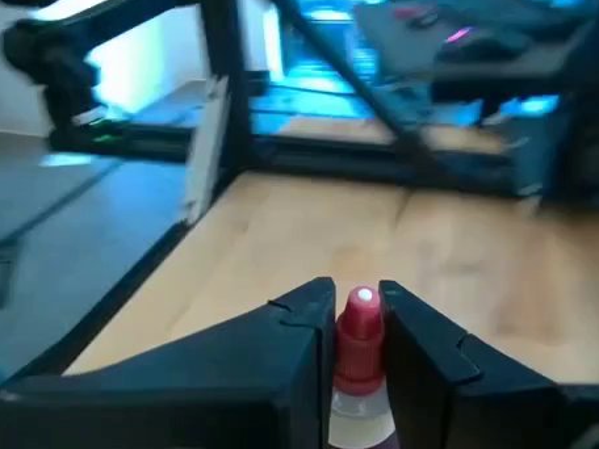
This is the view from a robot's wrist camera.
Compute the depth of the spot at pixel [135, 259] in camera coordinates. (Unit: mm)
Approximately 377 millimeters
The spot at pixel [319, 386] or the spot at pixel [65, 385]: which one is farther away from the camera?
The spot at pixel [319, 386]
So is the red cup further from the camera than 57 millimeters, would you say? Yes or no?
I can't tell, because I don't see any red cup.
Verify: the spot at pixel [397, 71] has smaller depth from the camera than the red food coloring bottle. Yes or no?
No
